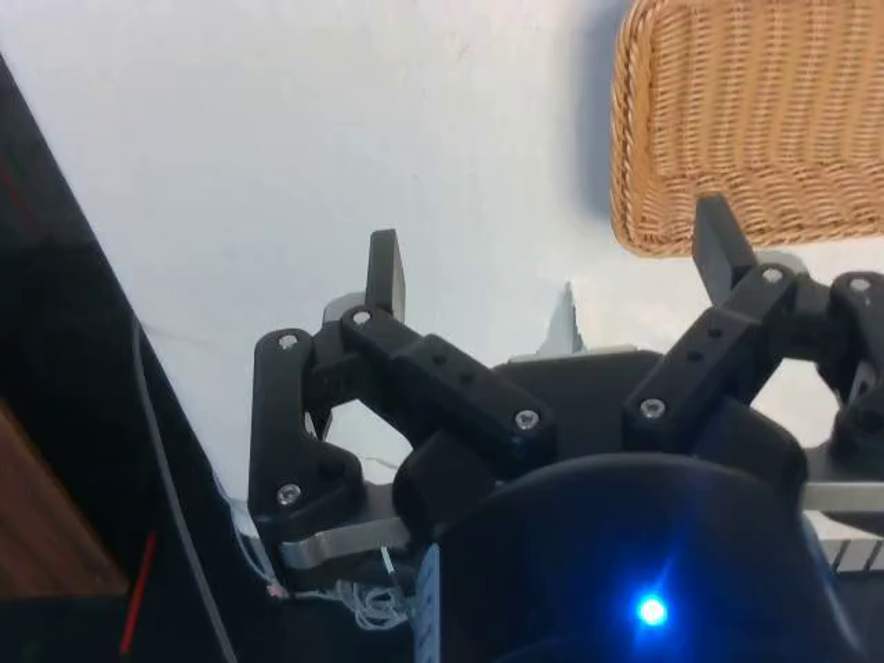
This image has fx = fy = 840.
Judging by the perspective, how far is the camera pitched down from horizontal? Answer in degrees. 45
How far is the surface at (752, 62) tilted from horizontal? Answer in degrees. 1
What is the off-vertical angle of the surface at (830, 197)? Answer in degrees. 26
